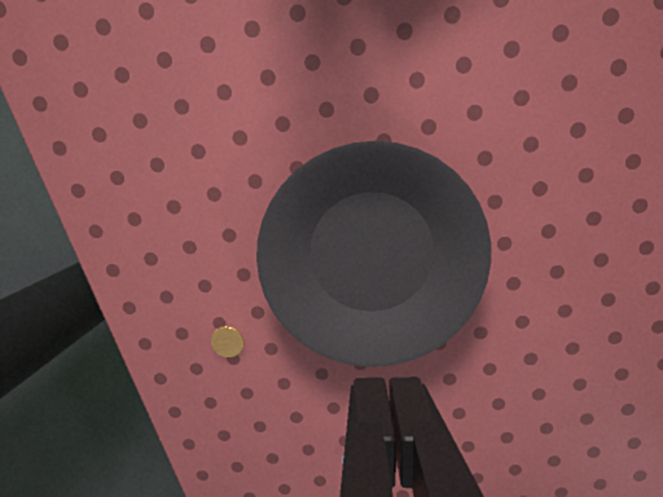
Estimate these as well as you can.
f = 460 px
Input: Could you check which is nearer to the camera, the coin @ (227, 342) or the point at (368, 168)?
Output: It's the point at (368, 168).
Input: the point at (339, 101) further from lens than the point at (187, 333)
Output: no
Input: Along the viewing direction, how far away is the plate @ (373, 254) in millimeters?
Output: The depth is 293 millimetres.
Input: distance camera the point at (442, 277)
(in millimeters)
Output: Estimated at 291 millimetres.
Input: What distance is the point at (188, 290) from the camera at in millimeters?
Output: About 309 millimetres from the camera.
